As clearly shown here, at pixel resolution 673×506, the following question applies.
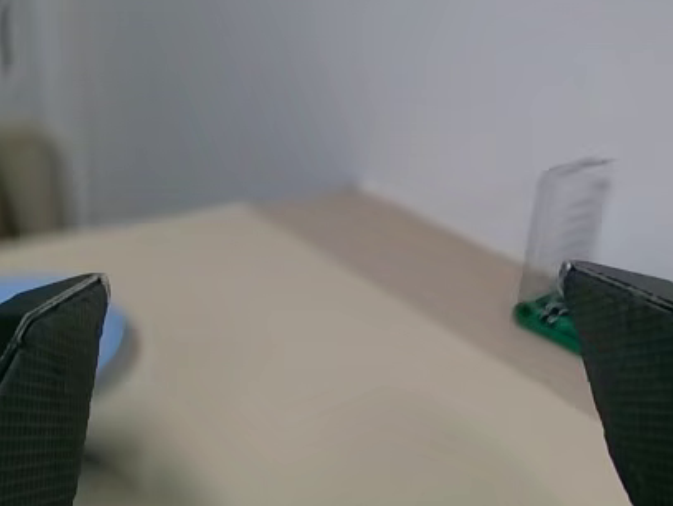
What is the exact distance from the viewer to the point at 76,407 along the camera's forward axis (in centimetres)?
8.3

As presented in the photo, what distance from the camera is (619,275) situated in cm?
9.5

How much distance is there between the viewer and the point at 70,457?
0.081 m

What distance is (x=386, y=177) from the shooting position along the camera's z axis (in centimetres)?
91.3

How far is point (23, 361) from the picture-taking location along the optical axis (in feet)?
0.220

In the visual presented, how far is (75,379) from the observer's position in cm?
8.4

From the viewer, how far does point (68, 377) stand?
8.1cm

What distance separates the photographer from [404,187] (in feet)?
2.943

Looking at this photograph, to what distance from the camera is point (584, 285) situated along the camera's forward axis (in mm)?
99
